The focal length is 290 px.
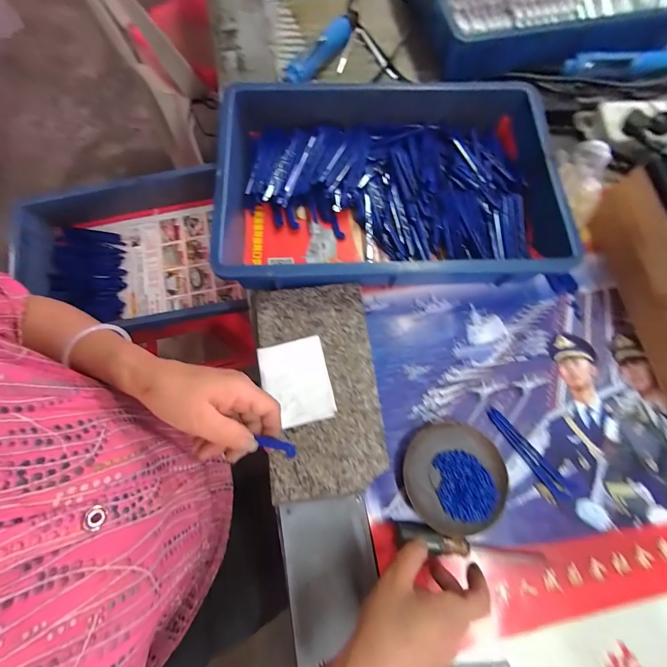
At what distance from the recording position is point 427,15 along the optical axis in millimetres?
493

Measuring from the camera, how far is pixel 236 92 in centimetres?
39.9

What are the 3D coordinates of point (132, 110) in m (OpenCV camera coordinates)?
(-0.929, -1.033, 1.364)

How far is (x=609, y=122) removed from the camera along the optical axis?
0.461m

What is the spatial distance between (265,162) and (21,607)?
1.617ft

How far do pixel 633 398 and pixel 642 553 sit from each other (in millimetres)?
172

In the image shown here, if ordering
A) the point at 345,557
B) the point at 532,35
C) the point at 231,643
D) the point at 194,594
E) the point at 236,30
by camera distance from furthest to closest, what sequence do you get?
1. the point at 236,30
2. the point at 532,35
3. the point at 231,643
4. the point at 194,594
5. the point at 345,557

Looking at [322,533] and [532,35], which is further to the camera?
[532,35]

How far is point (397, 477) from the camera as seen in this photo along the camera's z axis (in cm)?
34.3

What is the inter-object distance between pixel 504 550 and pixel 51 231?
3.101 feet

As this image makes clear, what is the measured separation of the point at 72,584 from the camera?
0.189 m

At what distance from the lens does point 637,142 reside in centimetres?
44.7

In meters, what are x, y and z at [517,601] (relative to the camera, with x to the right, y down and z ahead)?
(0.194, 0.282, 0.311)

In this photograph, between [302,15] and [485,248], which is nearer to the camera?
[485,248]

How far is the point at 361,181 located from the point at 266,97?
174mm

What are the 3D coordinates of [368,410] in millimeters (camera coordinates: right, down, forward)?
(40, 89, 338)

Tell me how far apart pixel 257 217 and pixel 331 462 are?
344 mm

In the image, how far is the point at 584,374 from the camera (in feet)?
1.246

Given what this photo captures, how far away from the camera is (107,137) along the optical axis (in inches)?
53.52

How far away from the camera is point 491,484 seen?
333 millimetres

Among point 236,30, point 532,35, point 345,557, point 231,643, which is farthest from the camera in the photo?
point 236,30

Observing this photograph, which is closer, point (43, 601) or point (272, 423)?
point (43, 601)

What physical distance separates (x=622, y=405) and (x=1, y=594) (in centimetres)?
58.7
